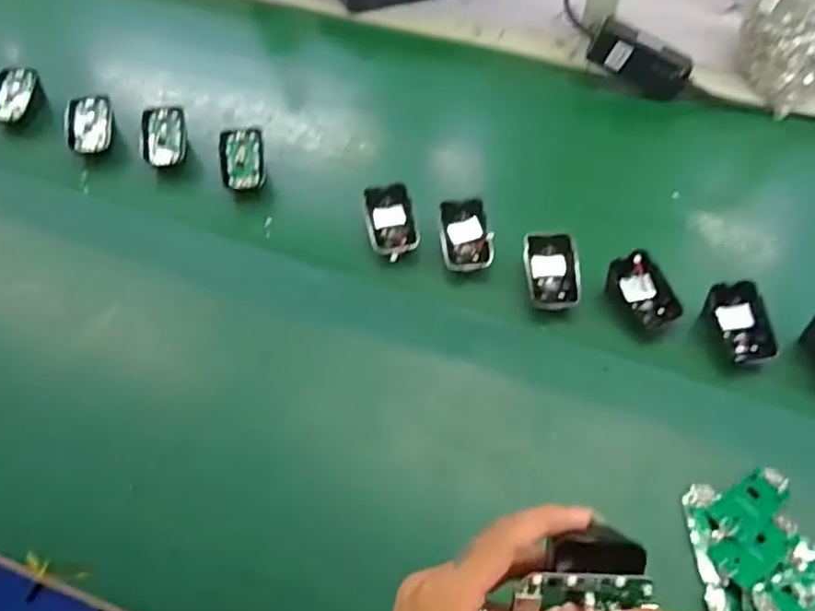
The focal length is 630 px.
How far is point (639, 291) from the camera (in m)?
0.53
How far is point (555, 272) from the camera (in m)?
0.54
